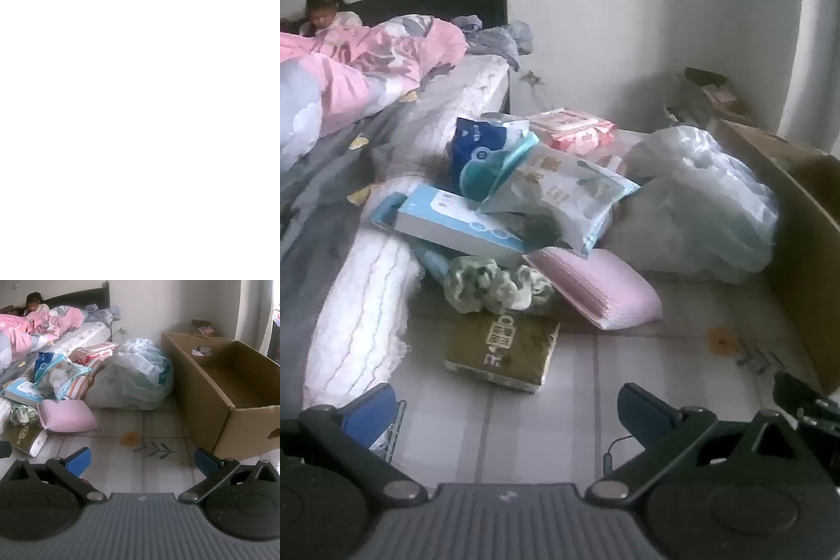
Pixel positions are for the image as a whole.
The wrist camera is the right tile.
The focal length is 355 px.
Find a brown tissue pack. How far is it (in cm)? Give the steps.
Location: (503, 348)
Edge pixels: (450, 331), (550, 359)
Apparent size = sqrt((550 - 450)**2 + (359 - 331)**2) = 104 px
Actual size ~ 7.6 cm
Distance from the camera = focal length * actual size / apparent size = 355 * 7.6 / 104 = 25.9 cm
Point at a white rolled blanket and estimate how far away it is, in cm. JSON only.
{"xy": [360, 313], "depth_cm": 23.5}
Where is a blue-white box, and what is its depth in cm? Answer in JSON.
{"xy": [455, 223], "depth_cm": 28.9}
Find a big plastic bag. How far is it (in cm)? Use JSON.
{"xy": [693, 209], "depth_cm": 30.2}
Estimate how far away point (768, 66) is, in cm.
107.9
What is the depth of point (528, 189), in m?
0.305
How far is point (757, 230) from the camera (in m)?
0.268
